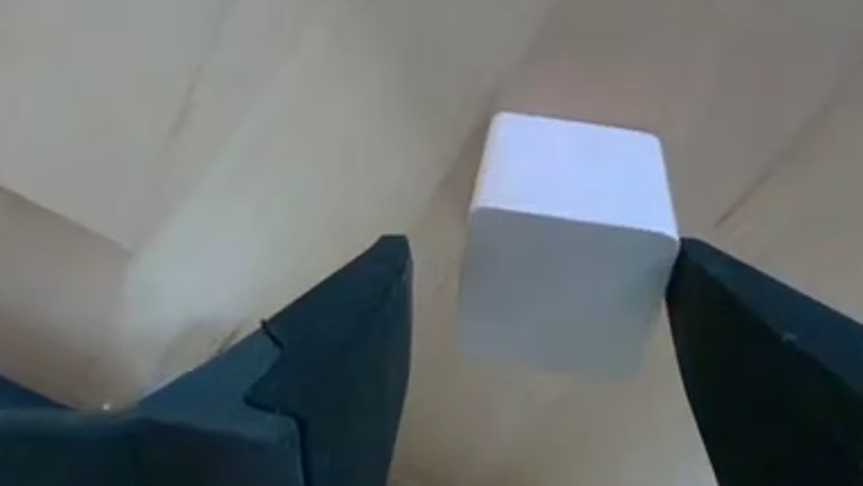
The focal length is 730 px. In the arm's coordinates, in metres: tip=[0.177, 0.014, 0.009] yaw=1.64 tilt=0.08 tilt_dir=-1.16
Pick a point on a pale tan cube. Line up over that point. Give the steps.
Pale tan cube: pixel (565, 241)
Spot straight below the gripper: (537, 280)
Offset right in the image ≈ 0.003 m
Offset up in the image ≈ 0.011 m
Image right, in the arm's axes = (cos(yaw), sin(yaw)) = (cos(1.64), sin(1.64)) = (-0.069, 0.998)
Image up, in the arm's axes = (-sin(yaw), cos(yaw)) = (-0.998, -0.069)
Move = offset right · image right + offset up · image up = 0.003 · (-0.069, 0.998) + 0.011 · (-0.998, -0.069) = (-0.011, 0.002) m
Goal = tip + move = (0.177, 0.014) + (-0.011, 0.002) = (0.166, 0.016) m
Length of the move = √((-0.011)² + 0.002²) = 0.011 m
Lined up before moving (within 0.02 m)? 0.011 < 0.02, so yes
